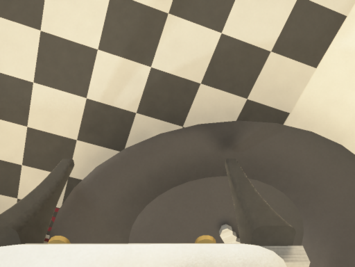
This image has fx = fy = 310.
The distance between the lens and the plate at x=197, y=193 is 144 mm.
The distance between the lens and the point at x=308, y=45 is 115 mm.
The distance between the lens and the point at x=62, y=95 is 121 mm.
The distance between the lens and the point at x=297, y=198 is 146 mm.
The distance between the lens and the point at x=186, y=35 is 112 mm.
